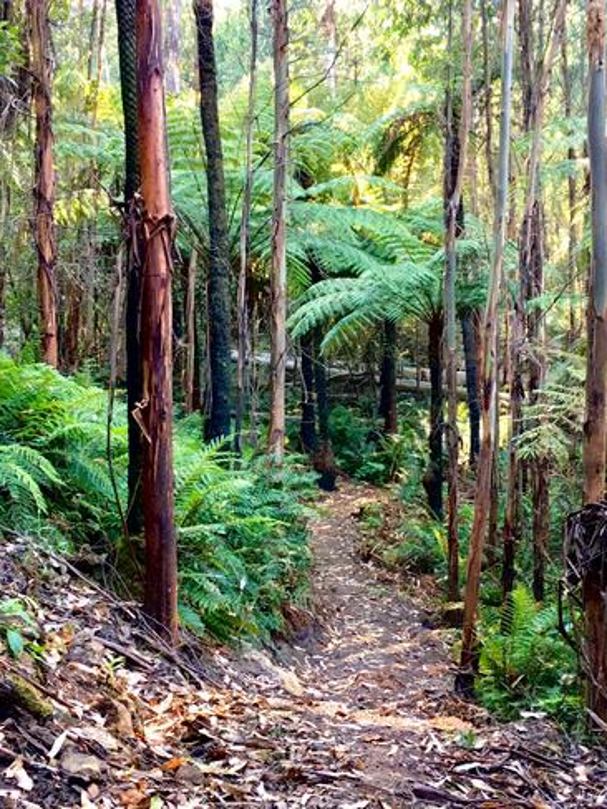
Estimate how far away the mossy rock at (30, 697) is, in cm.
275.2
